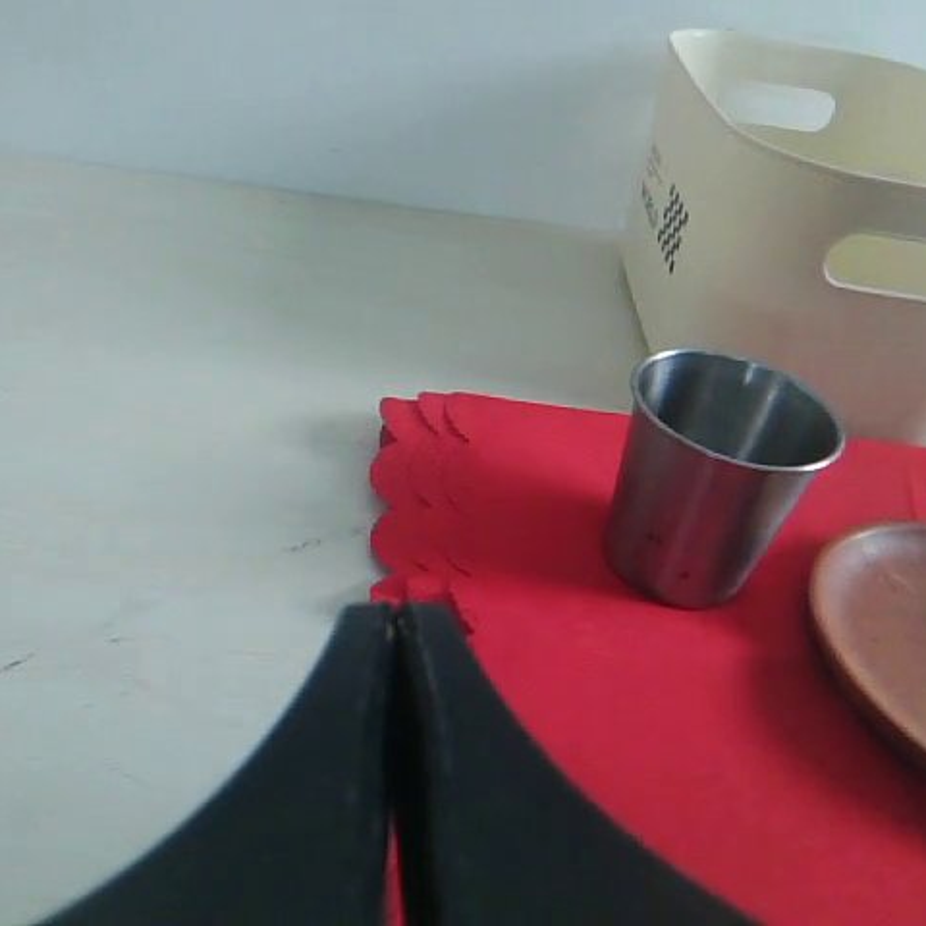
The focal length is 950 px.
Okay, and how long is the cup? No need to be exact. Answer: 4 inches.
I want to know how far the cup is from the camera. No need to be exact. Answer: 15 inches.
